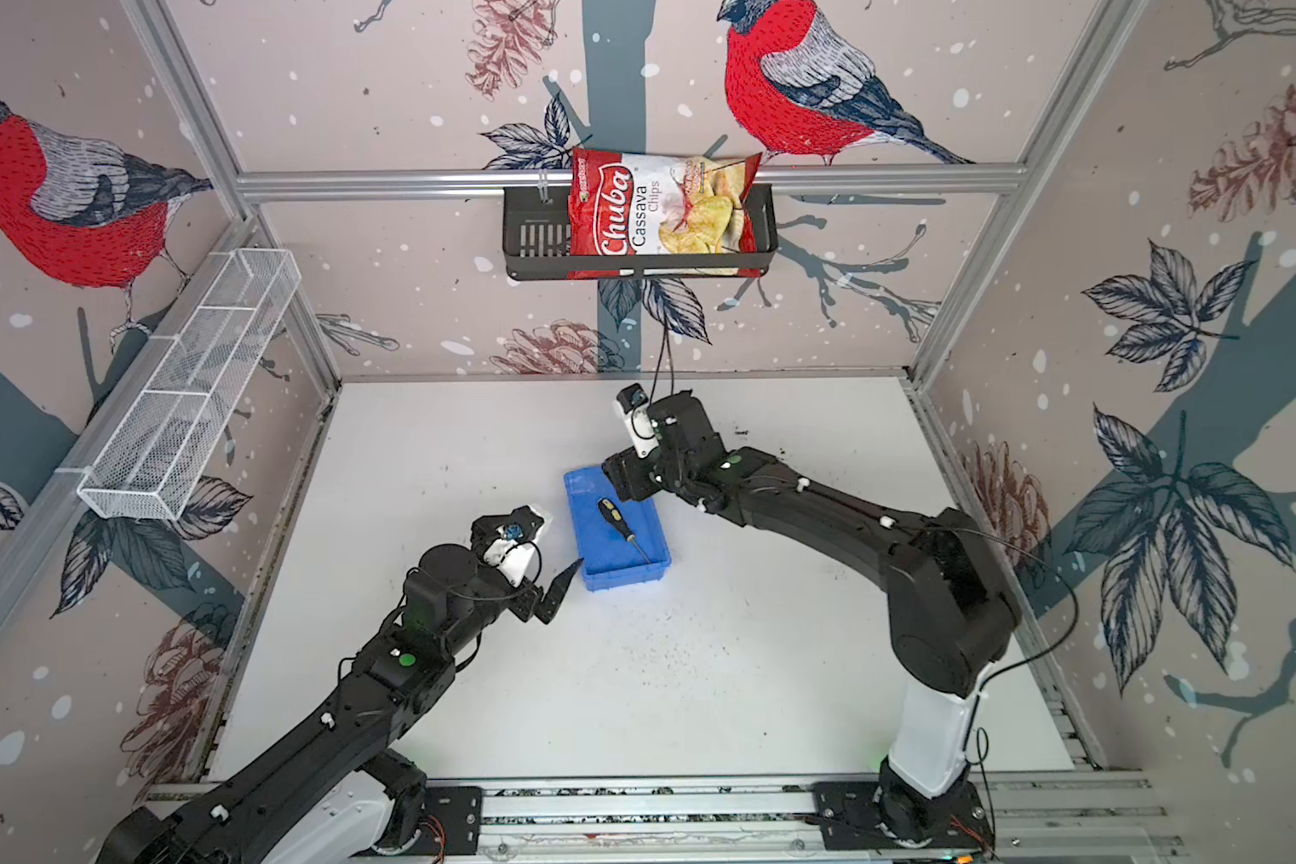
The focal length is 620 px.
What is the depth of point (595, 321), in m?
1.192
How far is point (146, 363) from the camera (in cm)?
74.9
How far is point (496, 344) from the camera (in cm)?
122.2
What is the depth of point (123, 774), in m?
0.741
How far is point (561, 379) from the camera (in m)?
1.275
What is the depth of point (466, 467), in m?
1.089
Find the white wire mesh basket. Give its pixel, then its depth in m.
(156, 456), 0.717 m
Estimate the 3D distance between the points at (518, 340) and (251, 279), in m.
0.466
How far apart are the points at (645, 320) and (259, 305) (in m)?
0.653
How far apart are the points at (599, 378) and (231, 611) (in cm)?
75.7
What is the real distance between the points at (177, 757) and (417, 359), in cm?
74.5
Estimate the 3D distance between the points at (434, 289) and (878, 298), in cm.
81.8
